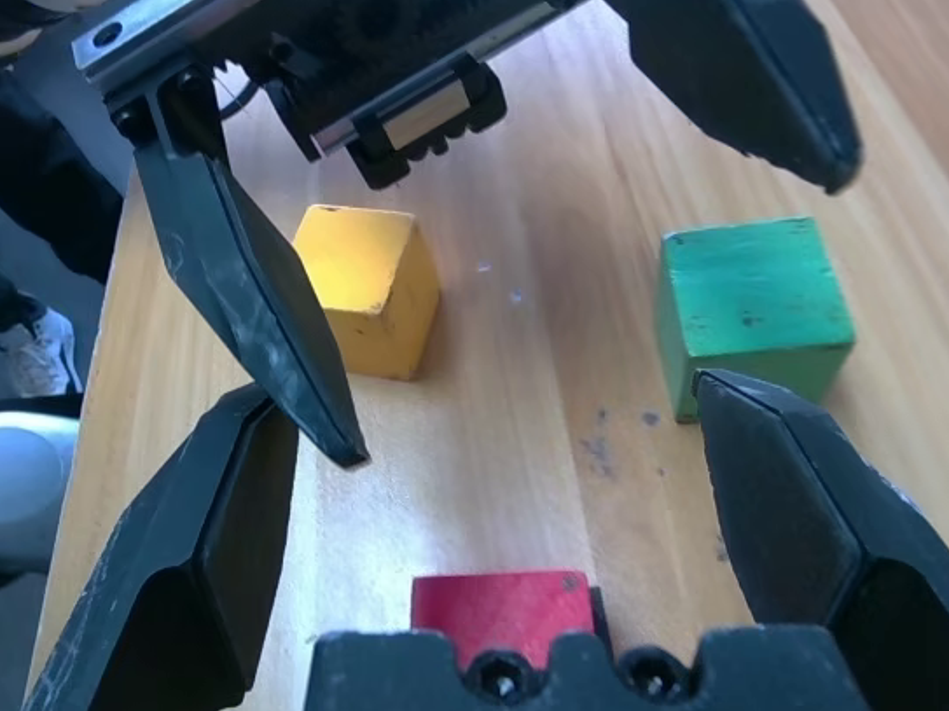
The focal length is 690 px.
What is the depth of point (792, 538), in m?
0.089
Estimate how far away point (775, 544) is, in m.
0.093
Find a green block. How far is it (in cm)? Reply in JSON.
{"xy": [748, 292], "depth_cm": 18.1}
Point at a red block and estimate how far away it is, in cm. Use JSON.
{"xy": [519, 610], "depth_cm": 15.3}
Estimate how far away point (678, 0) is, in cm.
11.9
